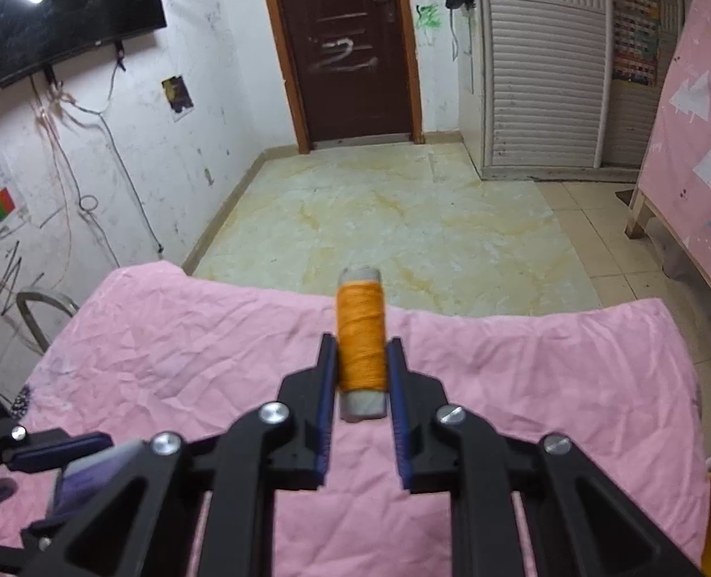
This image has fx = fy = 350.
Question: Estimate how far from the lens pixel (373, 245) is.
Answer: The depth of pixel (373, 245) is 5.1 ft.

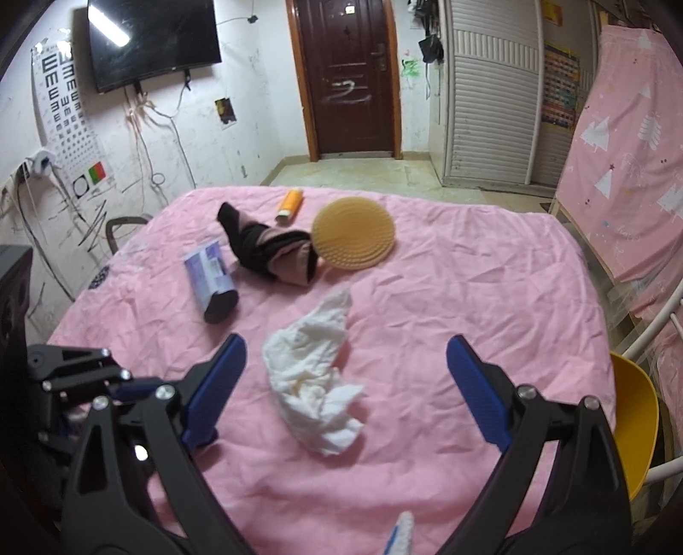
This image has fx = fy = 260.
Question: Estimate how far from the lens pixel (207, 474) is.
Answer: The depth of pixel (207, 474) is 0.3 ft.

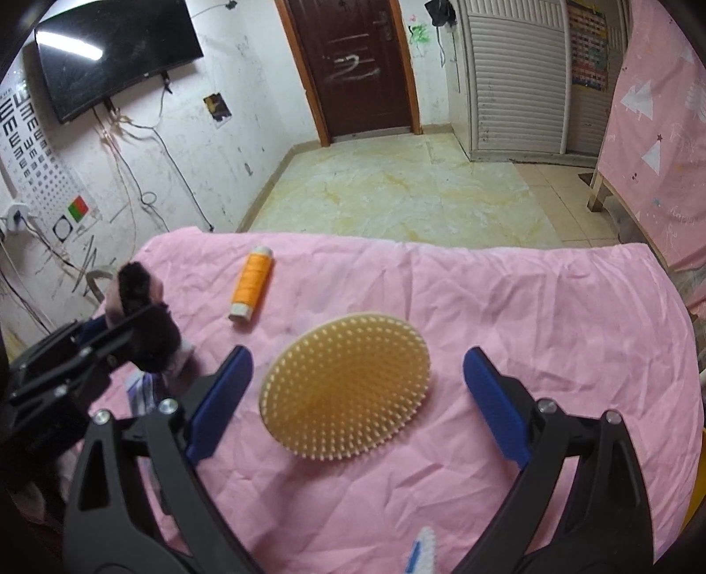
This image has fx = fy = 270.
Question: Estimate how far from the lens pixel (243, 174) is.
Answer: The depth of pixel (243, 174) is 5.2 ft.

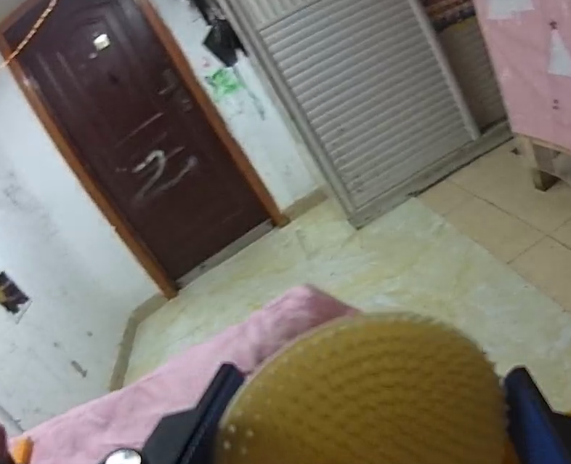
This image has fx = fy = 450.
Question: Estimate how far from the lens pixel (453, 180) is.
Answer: The depth of pixel (453, 180) is 6.6 ft.

